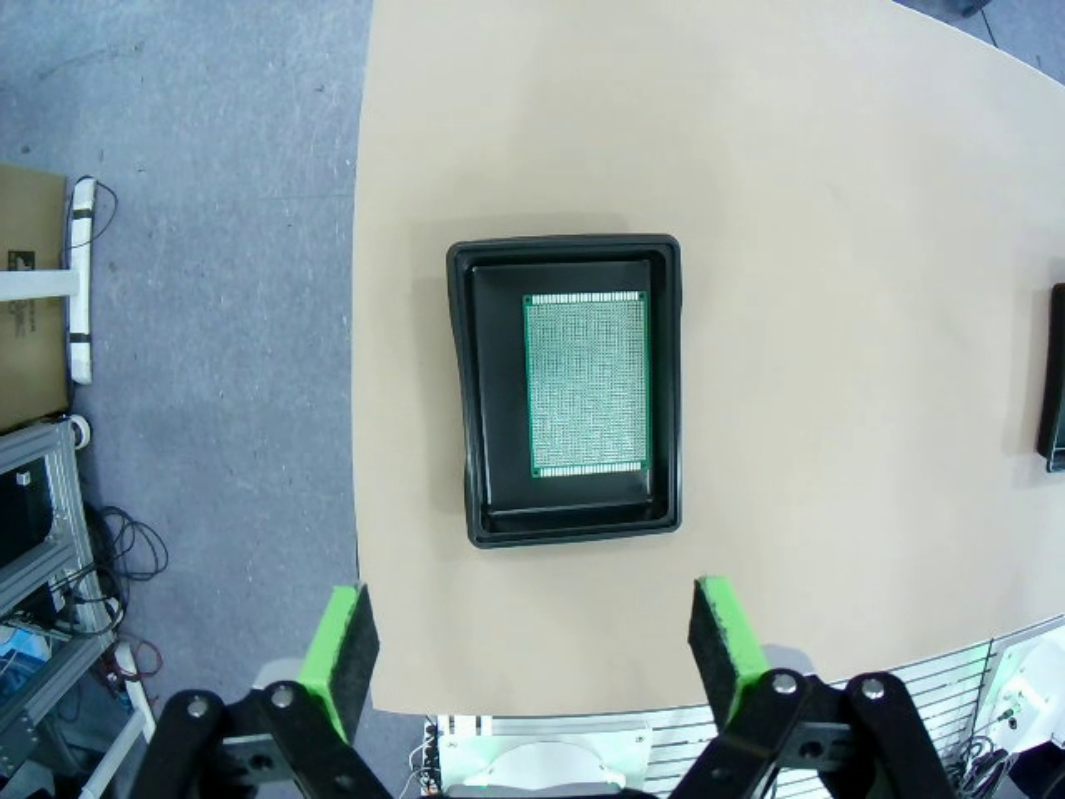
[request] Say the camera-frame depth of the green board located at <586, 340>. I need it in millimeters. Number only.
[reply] 381
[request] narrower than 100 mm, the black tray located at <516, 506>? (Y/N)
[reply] N
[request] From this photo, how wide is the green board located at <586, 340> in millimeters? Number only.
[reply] 80
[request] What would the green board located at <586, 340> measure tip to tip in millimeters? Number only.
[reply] 120
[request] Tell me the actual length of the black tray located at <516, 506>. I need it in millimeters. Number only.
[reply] 189
